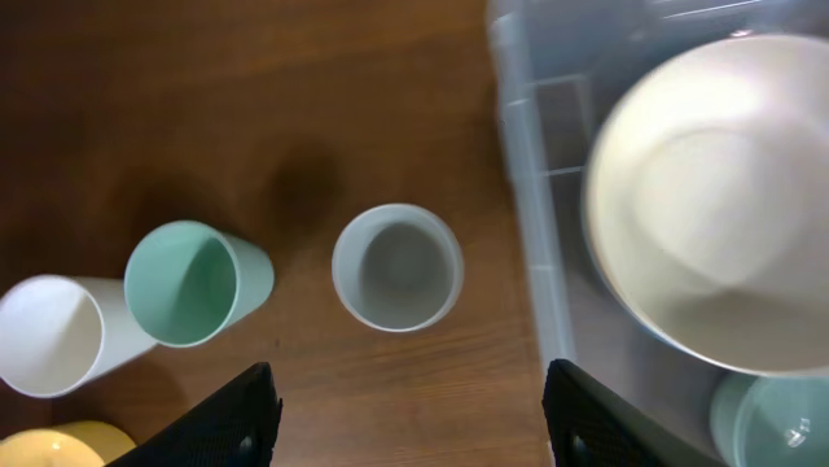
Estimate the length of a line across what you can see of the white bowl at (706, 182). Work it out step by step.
True span ≈ 19.0 cm
Opposite edges: (706, 46), (706, 359)
Span in the image = 359 − 46 = 313 px
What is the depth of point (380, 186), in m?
0.345
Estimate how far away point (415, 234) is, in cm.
33.6
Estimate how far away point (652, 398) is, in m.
0.320
